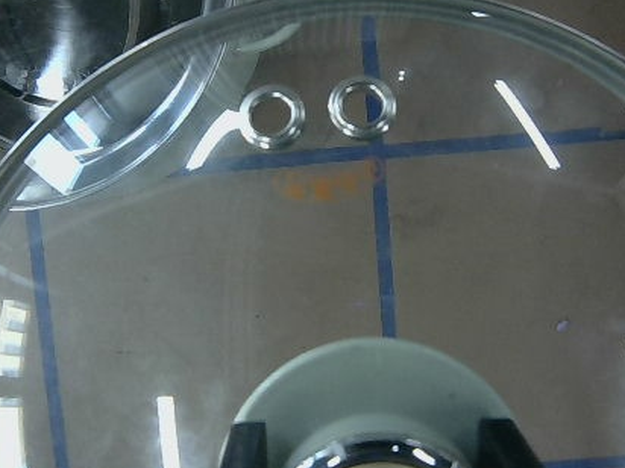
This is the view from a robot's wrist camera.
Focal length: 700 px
1. Check whether the distance from the camera to the spot at pixel 437,368 exceeds 6 cm.
A) No
B) Yes
B
2. Check whether the distance from the camera to the spot at pixel 622,67 exceeds 40 cm.
A) Yes
B) No
B
3. Check whether the distance from the camera to the spot at pixel 244,443 exceeds 20 cm.
A) Yes
B) No
B
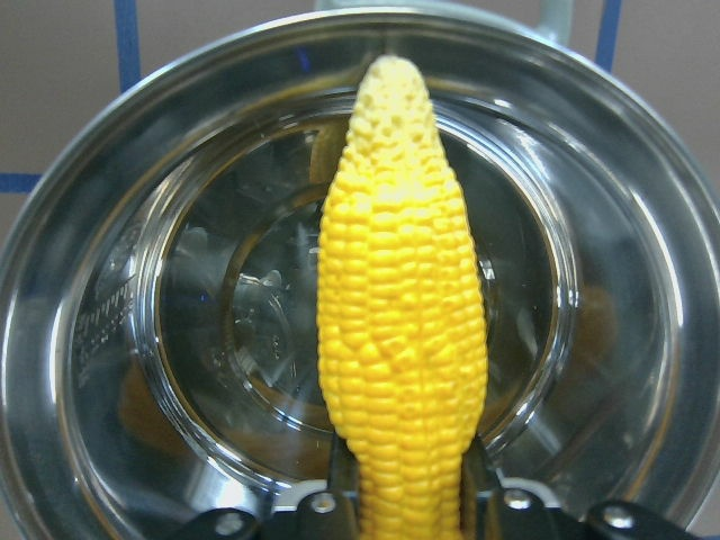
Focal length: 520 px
4. Check whether the distance from the camera to the spot at pixel 671,236 exceeds 9 cm.
A) Yes
B) No
A
5. Check whether the distance from the camera to the spot at pixel 677,494 exceeds 11 cm.
A) No
B) Yes
B
6. Check whether the distance from the camera to the spot at pixel 689,163 exceeds 10 cm.
A) No
B) Yes
B
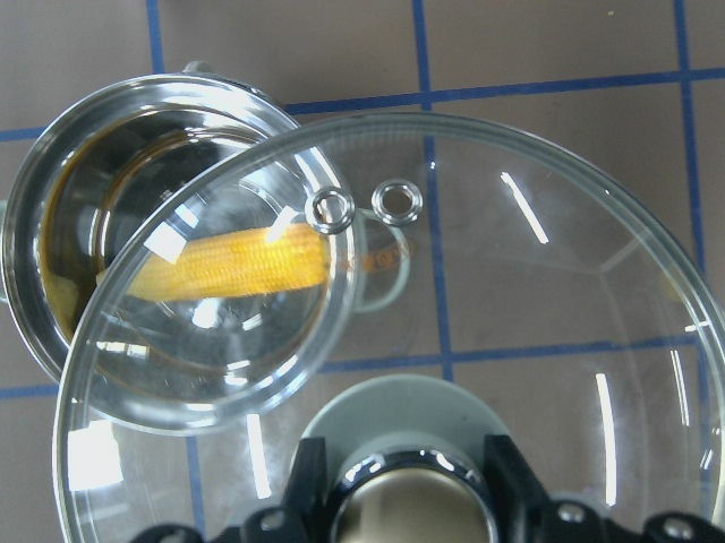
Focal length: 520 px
7. Check whether the distance from the camera to the spot at pixel 389,224 exceeds 60 cm.
A) No
B) Yes
A
8. Check whether the distance from the camera to the spot at pixel 479,302 exceeds 20 cm.
A) No
B) Yes
B
9. Check whether the distance from the camera to the spot at pixel 677,39 exceeds 86 cm.
A) Yes
B) No
B
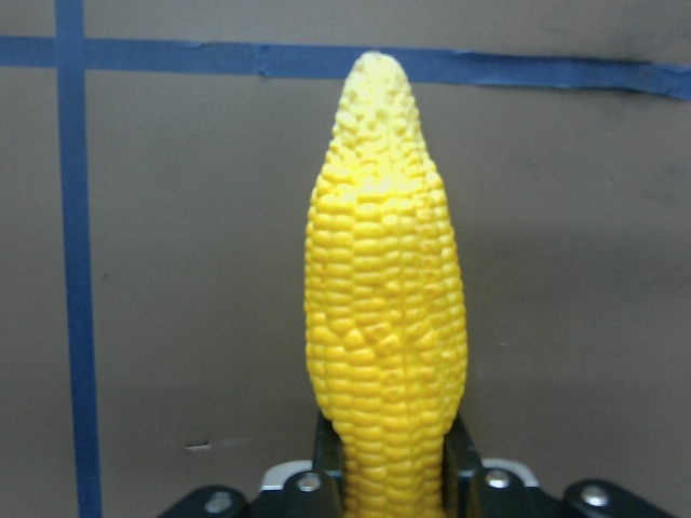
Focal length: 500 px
10. Check whether the distance from the camera to the spot at pixel 482,345 exceeds 30 cm.
A) No
B) Yes
A
11. Check whether the distance from the camera to the spot at pixel 533,229 exceeds 12 cm.
A) Yes
B) No
A
12. Check whether the distance from the camera to the spot at pixel 127,246 exceeds 7 cm.
A) Yes
B) No
A
